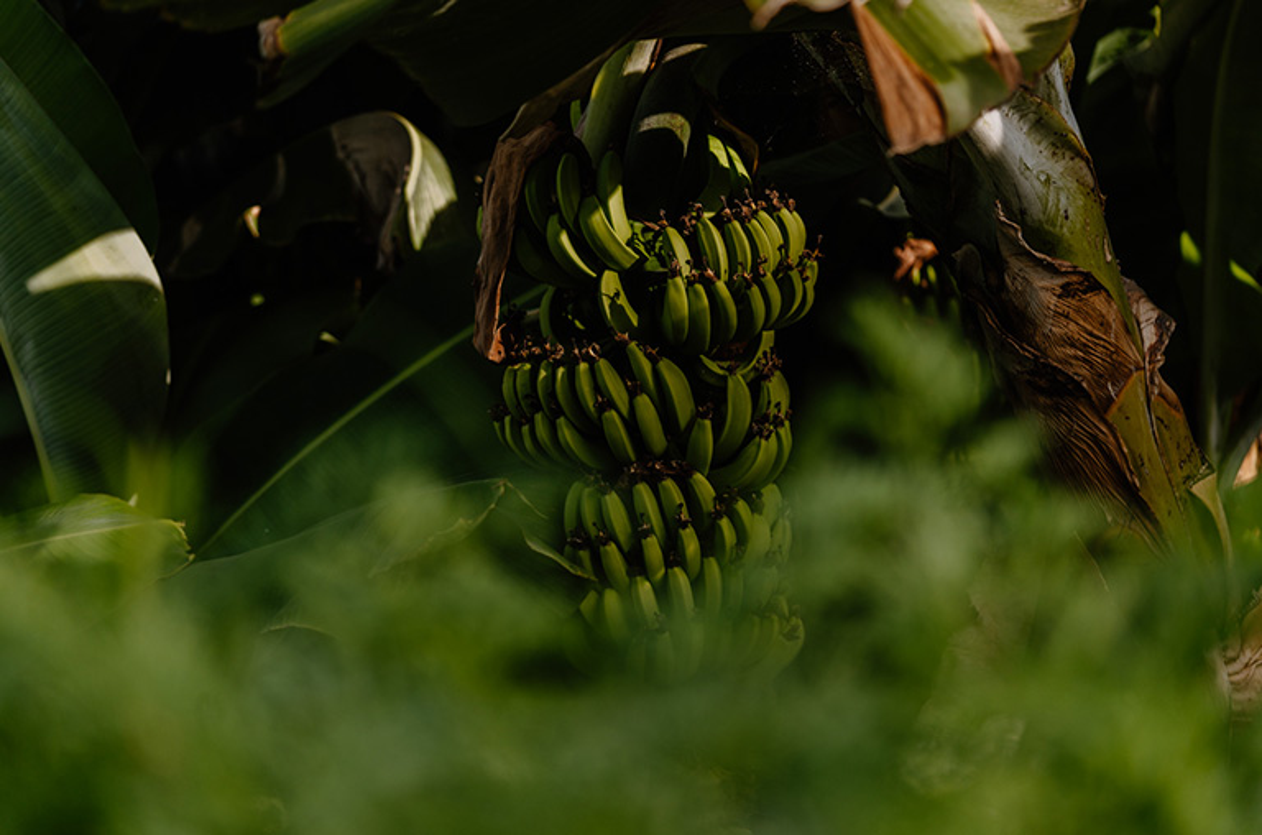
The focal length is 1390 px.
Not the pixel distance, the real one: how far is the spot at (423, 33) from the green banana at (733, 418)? Around 71.6 centimetres, point to point.
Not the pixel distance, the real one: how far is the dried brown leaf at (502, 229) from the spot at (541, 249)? Around 10.9 centimetres, point to point.
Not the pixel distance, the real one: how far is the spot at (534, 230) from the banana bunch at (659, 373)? Around 30.8 centimetres, point to point.
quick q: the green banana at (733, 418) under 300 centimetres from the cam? Yes
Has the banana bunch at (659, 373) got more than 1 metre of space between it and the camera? Yes
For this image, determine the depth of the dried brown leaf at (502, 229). The camera is 206.1 centimetres from the dried brown leaf at (502, 229).
